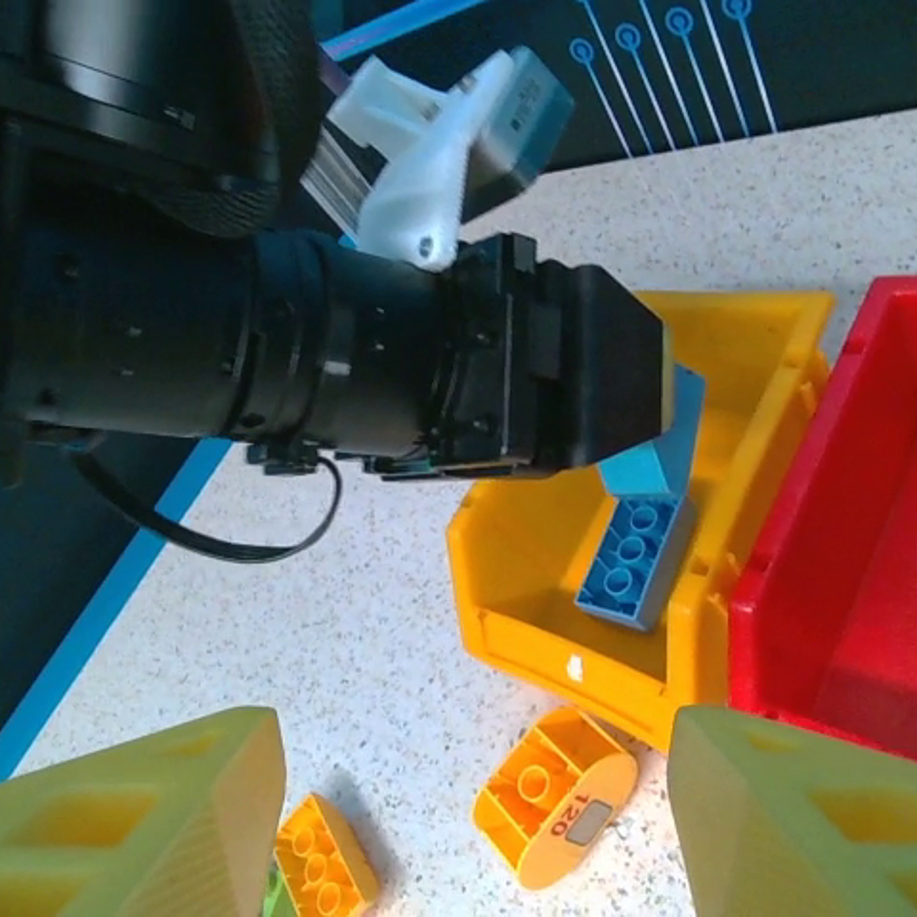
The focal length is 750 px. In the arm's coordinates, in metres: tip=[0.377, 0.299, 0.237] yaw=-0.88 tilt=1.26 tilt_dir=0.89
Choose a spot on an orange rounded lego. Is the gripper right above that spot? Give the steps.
Orange rounded lego: pixel (553, 793)
Going straight down, the gripper lands: below the image
Gap right in the image ≈ -0.077 m
Gap up in the image ≈ 0.059 m
Image right, in the arm's axes = (cos(yaw), sin(yaw)) = (cos(-0.88), sin(-0.88)) = (0.637, -0.771)
Image up, in the arm's axes = (-sin(yaw), cos(yaw)) = (0.771, 0.637)
Move = gap right × image right + gap up × image up = -0.077 × (0.637, -0.771) + 0.059 × (0.771, 0.637) = (-0.004, 0.097) m
Target = tip + move = (0.377, 0.299) + (-0.004, 0.097) = (0.373, 0.396) m
Length of the move = √((-0.004)² + 0.097²) = 0.097 m
Lined up (within 0.02 m)? 0.097 ≥ 0.02, so no
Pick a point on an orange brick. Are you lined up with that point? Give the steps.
Orange brick: pixel (327, 864)
Going straight down, the gripper lands: below the image
Gap right in the image ≈ -0.201 m
Gap up in the image ≈ 0.056 m
Image right, in the arm's axes = (cos(yaw), sin(yaw)) = (cos(-0.88), sin(-0.88)) = (0.637, -0.771)
Image up, in the arm's axes = (-sin(yaw), cos(yaw)) = (0.771, 0.637)
Move = gap right × image right + gap up × image up = -0.201 × (0.637, -0.771) + 0.056 × (0.771, 0.637) = (-0.085, 0.191) m
Target = tip + move = (0.377, 0.299) + (-0.085, 0.191) = (0.292, 0.490) m
Length of the move = √((-0.085)² + 0.191²) = 0.209 m
Lined up (within 0.02 m)? 0.209 ≥ 0.02, so no
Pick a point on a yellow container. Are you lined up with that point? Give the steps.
Yellow container: pixel (556, 612)
Going straight down, the gripper lands: below the image
Gap right in the image ≈ -0.082 m
Gap up in the image ≈ 0.155 m
Image right, in the arm's axes = (cos(yaw), sin(yaw)) = (cos(-0.88), sin(-0.88)) = (0.637, -0.771)
Image up, in the arm's axes = (-sin(yaw), cos(yaw)) = (0.771, 0.637)
Move = gap right × image right + gap up × image up = -0.082 × (0.637, -0.771) + 0.155 × (0.771, 0.637) = (0.067, 0.162) m
Target = tip + move = (0.377, 0.299) + (0.067, 0.162) = (0.444, 0.461) m
Length of the move = √(0.067² + 0.162²) = 0.175 m
Lined up (within 0.02 m)? 0.175 ≥ 0.02, so no
